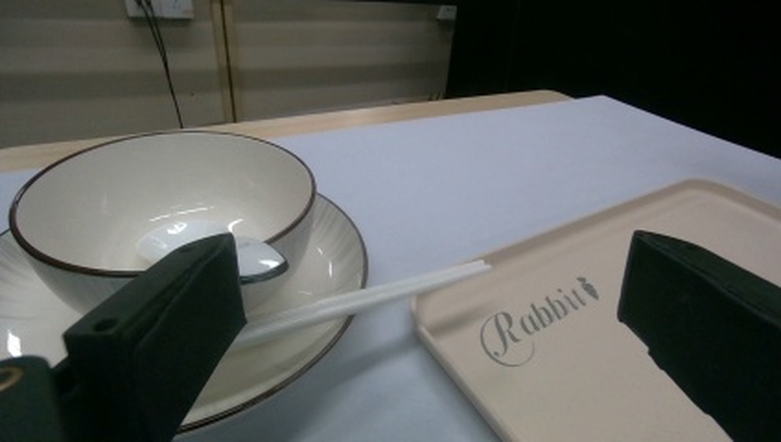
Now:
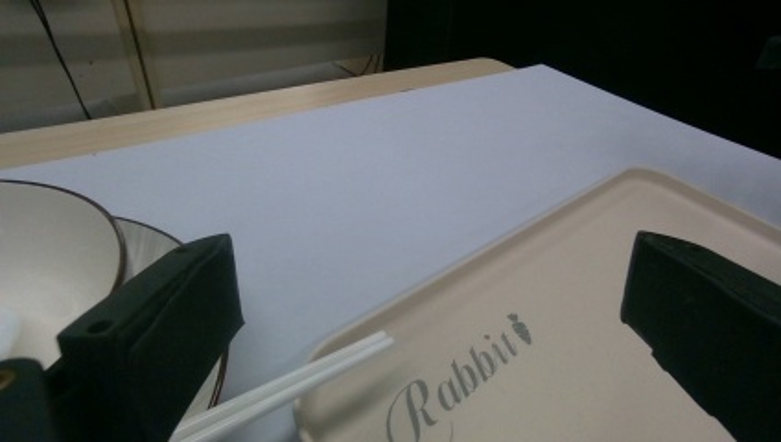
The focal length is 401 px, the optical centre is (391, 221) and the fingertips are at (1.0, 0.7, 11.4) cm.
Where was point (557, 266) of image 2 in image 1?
[620, 247]
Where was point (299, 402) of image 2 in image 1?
[415, 306]
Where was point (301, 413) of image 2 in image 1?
[416, 315]
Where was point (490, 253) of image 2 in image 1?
[560, 230]
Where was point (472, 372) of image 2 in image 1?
[548, 312]
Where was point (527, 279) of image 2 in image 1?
[593, 254]
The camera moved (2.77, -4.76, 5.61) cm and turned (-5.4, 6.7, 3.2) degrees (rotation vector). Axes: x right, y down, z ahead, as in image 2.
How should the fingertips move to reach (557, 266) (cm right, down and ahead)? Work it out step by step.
Same point in image 1: (620, 247)
Lens distortion: small
Corrected for the turn = (620, 247) rotated by (5.4, -6.7, -3.2) degrees = (561, 198)
Disparity in y = 198 - 266 = -68 px
Pixels from centre = 198 - 221 = -23 px
Depth = (focal length * move down - pixels from centre * move ahead) / disparity = (401 * (-4.76) - (-23) * 5.61) / (-68) = (-1908.76 - (-129.03)) / (-68) = -1779.73 / (-68) = 26.2 cm
Right of the camera = (x - centre x) * depth / focal length = (557 - 391) * 26.2 / 401 = 10.8 cm
Down from the camera = (y - centre y) * depth / focal length = (266 - 221) * 26.2 / 401 = 2.9 cm
From the fingertips = (right, down, depth) - fingertips = (10.8, 2.9, 26.2) - (1.0, 0.7, 11.4) = (9.8, 2.2, 14.8) cm
Between the fingers? no
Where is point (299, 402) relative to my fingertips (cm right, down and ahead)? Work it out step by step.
Same point in image 1: (415, 306)
Lens distortion: small
Corrected for the turn = (415, 306) rotated by (5.4, -6.7, -3.2) degrees = (372, 267)
Disparity in y = 267 - 402 = -135 px
Pixels from centre = 267 - 221 = 46 px
Depth = (focal length * move down - pixels from centre * move ahead) / disparity = (401 * (-4.76) - 46 * 5.61) / (-135) = (-1908.76 - 258.06) / (-135) = -2166.82 / (-135) = 16.1 cm
Right of the camera = (x - centre x) * depth / focal length = (299 - 391) * 16.1 / 401 = -3.7 cm
Down from the camera = (y - centre y) * depth / focal length = (402 - 221) * 16.1 / 401 = 7.3 cm
From the fingertips = (right, down, depth) - fingertips = (-3.7, 7.3, 16.1) - (1.0, 0.7, 11.4) = (-4.7, 6.6, 4.7) cm
Between the fingers? no
